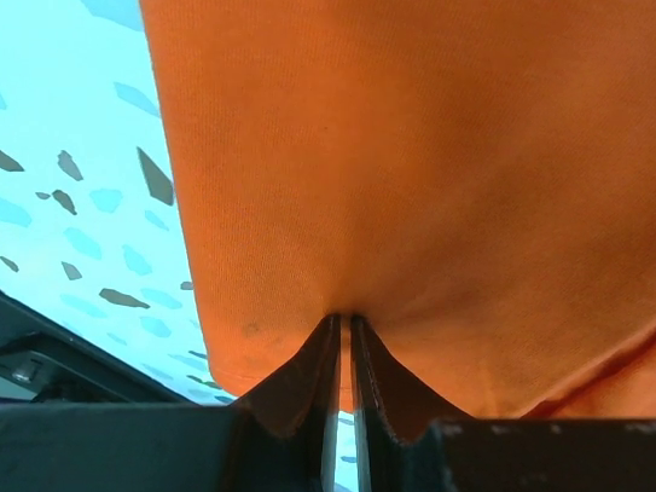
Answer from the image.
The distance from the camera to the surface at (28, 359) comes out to 23.2 centimetres.
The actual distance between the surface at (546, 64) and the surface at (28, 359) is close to 25.4 centimetres.
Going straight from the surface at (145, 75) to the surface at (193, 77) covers 1.1 centimetres.
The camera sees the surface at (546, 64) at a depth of 7.4 centimetres.
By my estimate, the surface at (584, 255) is 10.2 centimetres from the camera.
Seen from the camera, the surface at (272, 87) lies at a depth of 8.9 centimetres.
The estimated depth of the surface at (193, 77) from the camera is 9.2 centimetres.
